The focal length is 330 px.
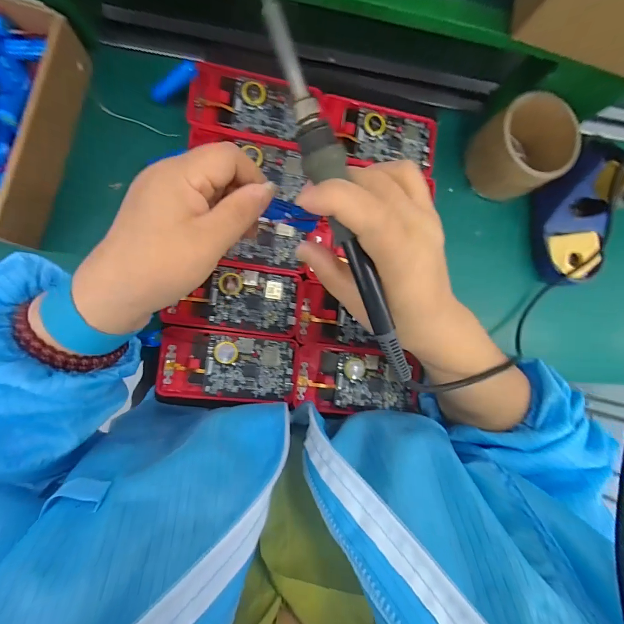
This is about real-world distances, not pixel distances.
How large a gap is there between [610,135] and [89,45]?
1.707 feet

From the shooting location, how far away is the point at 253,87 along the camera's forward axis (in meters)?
0.319

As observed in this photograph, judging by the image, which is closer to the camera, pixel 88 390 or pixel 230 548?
pixel 230 548

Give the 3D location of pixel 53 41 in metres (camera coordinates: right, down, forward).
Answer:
(-0.206, -0.216, 0.262)

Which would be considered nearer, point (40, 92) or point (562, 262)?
point (40, 92)

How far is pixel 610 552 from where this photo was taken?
177mm

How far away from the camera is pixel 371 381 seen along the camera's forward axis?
32.7cm

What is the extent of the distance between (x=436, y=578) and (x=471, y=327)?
0.160 m

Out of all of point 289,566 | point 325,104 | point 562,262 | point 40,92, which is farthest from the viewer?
point 562,262

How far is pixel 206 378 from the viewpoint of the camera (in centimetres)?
30.0

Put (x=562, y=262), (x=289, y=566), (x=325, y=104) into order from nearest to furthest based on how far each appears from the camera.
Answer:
(x=289, y=566) < (x=325, y=104) < (x=562, y=262)

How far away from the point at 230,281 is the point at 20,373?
170 millimetres

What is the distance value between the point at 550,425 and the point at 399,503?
139mm

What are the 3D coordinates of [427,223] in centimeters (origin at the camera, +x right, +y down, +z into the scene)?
(6.5, -5.0, 18.5)

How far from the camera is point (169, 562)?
0.169 metres

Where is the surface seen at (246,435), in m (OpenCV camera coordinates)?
(-0.045, 0.086, 0.228)

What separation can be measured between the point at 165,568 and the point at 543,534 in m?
0.218

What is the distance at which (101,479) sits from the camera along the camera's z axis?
0.192 m

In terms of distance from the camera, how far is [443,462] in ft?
0.728

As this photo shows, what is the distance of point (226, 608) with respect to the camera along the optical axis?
0.146 metres

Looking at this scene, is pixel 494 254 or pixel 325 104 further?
pixel 494 254

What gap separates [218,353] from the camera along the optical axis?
29.9 centimetres

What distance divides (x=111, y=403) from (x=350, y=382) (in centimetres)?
20.2
